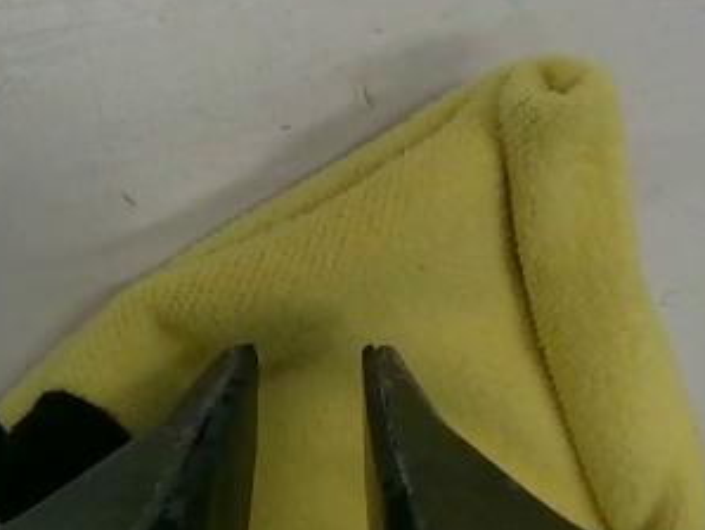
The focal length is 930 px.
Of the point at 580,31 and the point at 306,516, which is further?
the point at 580,31

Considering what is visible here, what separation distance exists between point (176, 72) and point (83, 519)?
0.099 metres

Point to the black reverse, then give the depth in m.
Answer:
[29, 448], 0.151 m

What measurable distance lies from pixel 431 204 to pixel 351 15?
0.041 meters

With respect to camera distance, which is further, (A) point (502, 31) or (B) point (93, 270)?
(A) point (502, 31)

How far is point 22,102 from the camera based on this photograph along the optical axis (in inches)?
6.05

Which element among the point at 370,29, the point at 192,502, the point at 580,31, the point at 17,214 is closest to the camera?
the point at 192,502

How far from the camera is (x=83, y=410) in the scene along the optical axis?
15.2 cm

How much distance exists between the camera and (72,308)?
0.531 ft

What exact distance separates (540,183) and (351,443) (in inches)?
2.29

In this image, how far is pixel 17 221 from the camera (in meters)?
0.156

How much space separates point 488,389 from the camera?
0.585 ft

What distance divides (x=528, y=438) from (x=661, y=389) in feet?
0.093

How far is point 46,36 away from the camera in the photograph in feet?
0.504

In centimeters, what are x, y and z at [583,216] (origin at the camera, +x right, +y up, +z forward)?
(4.2, 0.9, 16.9)

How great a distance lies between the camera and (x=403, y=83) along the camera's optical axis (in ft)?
0.597

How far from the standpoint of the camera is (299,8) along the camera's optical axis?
0.171 metres

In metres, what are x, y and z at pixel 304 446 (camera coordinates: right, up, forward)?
(-0.009, -0.032, 0.167)
